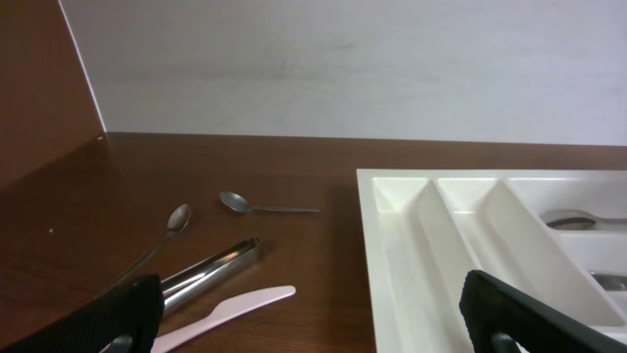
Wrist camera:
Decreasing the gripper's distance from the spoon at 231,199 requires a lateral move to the left.
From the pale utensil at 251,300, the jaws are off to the right as seen in the photo.
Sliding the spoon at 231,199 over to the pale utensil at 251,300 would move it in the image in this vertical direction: down.
